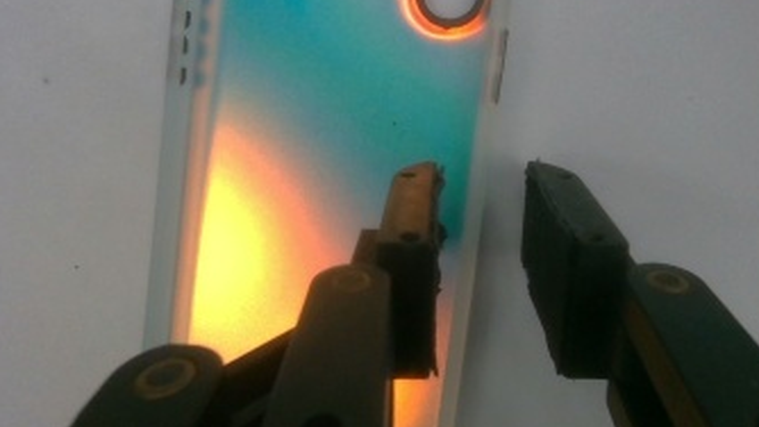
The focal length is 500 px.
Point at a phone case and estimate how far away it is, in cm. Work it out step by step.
Pixel: (332, 82)
Endpoints: (164, 142), (483, 169)
Apparent span = √((483 − 164)² + (169 − 142)²) = 320 px
Physical span ≈ 8.1 cm
Distance = focal length × physical span / apparent span = 500 × 8.1 / 320 = 12.7 cm
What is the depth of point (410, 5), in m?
0.119
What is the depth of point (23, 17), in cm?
12.6
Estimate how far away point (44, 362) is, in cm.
13.2
